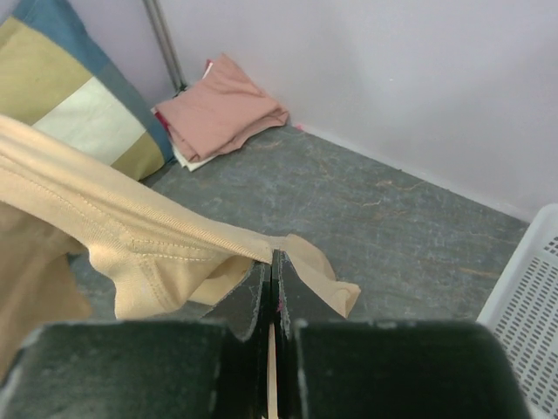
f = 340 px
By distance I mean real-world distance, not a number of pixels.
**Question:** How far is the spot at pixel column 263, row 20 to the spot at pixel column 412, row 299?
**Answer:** 0.624 m

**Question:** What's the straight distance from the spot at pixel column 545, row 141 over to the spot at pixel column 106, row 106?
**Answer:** 0.793 m

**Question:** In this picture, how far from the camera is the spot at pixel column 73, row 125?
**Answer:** 0.628 m

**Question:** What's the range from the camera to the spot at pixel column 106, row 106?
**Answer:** 0.665 m

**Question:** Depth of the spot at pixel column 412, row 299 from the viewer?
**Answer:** 0.605 m

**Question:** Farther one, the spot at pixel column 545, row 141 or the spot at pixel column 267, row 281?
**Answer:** The spot at pixel column 545, row 141

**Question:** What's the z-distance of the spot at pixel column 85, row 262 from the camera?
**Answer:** 0.686 m

